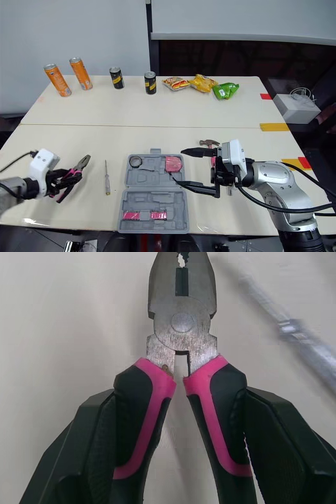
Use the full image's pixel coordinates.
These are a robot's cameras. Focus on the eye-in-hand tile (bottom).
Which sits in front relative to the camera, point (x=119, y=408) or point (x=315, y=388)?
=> point (x=119, y=408)
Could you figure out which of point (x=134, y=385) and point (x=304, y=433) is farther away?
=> point (x=134, y=385)
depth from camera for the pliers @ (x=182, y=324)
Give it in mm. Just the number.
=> 97
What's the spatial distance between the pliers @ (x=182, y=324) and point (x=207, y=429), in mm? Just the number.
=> 41
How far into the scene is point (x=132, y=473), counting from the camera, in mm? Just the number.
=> 83
